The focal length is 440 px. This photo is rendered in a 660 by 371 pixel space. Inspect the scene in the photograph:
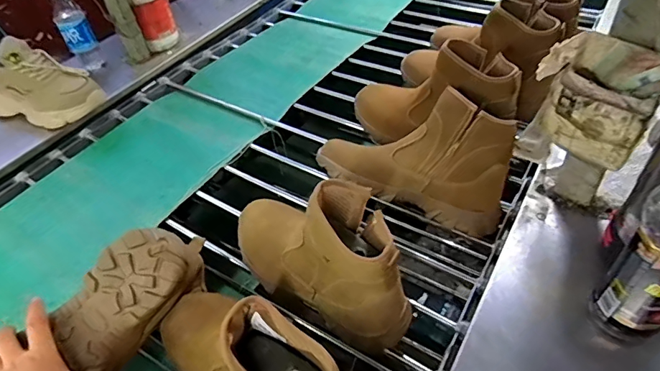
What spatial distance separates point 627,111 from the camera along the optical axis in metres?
0.462

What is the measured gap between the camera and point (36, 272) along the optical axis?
2.217 feet

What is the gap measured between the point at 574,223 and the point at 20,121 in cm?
101.5

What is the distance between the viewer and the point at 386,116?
76.2cm

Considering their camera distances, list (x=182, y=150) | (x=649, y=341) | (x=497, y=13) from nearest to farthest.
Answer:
(x=649, y=341)
(x=497, y=13)
(x=182, y=150)

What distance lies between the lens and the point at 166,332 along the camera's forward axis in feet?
1.735

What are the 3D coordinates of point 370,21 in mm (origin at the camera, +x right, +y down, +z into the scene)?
(109, -439, 1167)

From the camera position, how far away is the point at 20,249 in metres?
0.706

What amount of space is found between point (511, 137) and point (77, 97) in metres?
0.767

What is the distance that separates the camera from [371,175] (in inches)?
26.33

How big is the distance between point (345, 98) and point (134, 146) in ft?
1.384

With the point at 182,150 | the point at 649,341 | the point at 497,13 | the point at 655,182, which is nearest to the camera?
the point at 655,182

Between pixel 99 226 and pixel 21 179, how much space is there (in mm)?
228

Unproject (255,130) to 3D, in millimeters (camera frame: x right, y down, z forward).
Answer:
(-147, -109, 866)

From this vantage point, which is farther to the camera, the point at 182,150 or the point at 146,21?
the point at 146,21

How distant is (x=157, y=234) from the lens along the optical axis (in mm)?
509

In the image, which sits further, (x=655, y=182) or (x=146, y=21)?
(x=146, y=21)

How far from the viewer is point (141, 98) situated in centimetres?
96.9

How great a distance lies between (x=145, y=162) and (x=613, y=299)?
74.2 cm

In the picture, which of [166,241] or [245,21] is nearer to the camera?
[166,241]

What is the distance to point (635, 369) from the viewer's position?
49.5 cm

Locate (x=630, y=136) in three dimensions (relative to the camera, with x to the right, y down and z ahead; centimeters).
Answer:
(31.7, -5.2, 46.7)

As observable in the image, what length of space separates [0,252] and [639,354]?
0.890 m
